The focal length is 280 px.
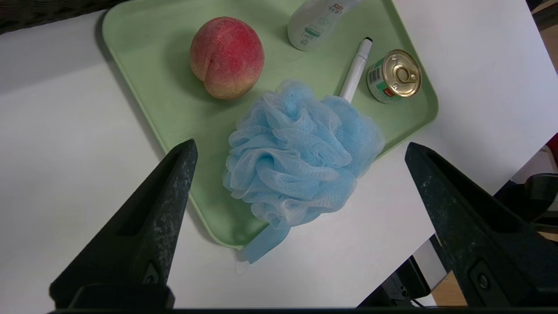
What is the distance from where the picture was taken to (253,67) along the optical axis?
25.8cm

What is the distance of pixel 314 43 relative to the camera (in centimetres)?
33.5

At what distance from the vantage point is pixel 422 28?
0.449m

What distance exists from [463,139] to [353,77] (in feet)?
0.759

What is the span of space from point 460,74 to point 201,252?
1.597 feet

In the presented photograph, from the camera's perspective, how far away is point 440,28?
0.466 meters

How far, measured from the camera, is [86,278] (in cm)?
6.2

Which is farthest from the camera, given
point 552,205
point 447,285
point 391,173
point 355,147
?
point 447,285

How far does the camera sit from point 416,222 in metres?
0.388

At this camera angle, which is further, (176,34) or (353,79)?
(353,79)

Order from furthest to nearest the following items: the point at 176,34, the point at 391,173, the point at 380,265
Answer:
the point at 391,173, the point at 380,265, the point at 176,34

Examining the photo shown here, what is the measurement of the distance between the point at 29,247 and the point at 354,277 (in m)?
0.324

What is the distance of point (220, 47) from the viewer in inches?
9.27

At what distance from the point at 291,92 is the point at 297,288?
213mm

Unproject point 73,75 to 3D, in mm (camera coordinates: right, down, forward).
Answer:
(-190, -77, 257)

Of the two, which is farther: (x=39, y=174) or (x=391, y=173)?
(x=391, y=173)

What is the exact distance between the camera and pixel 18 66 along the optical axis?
242 mm

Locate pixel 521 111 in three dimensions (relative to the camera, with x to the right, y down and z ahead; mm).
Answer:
(454, -89, 519)

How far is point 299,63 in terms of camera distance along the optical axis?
13.74 inches

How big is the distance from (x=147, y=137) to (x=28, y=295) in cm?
15.7

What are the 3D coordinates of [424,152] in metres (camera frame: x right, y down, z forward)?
(0.057, -0.002, 0.109)

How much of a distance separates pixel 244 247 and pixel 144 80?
7.66 inches

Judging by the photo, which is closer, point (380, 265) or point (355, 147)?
point (355, 147)
